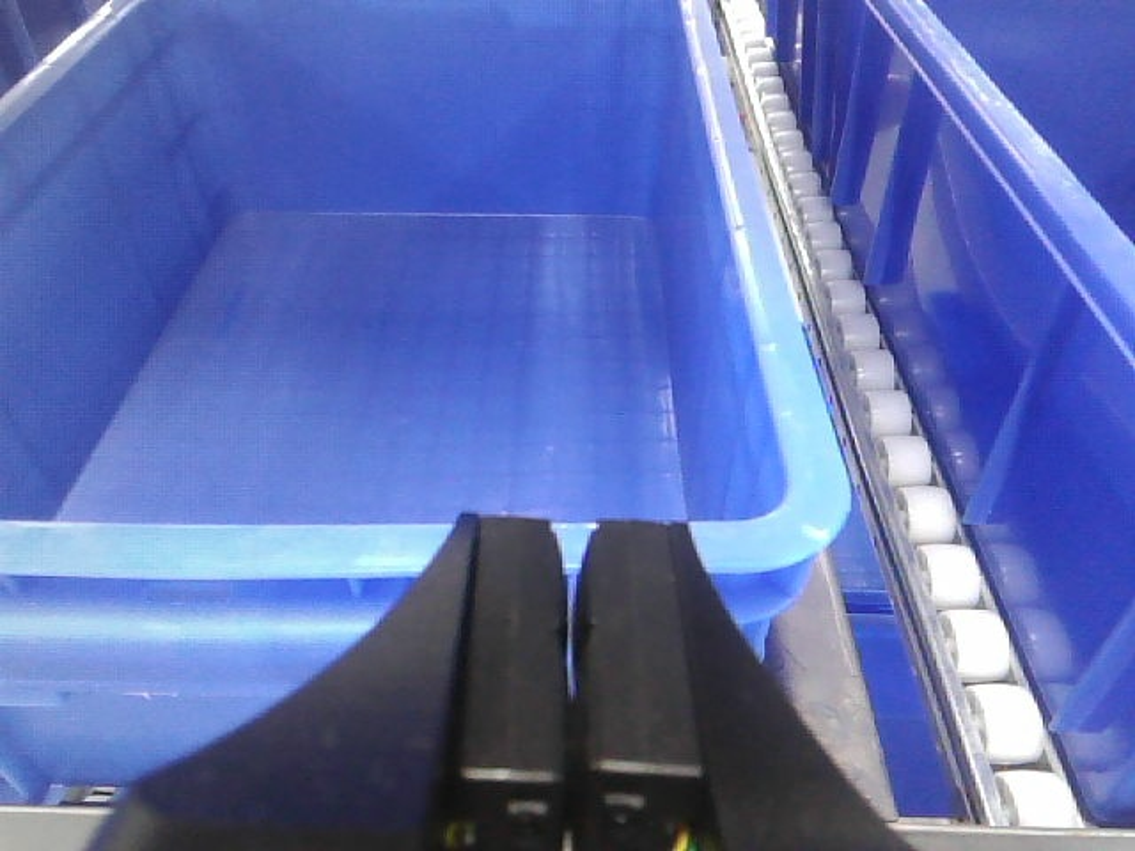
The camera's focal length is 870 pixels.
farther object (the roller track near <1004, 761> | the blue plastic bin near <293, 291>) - The blue plastic bin.
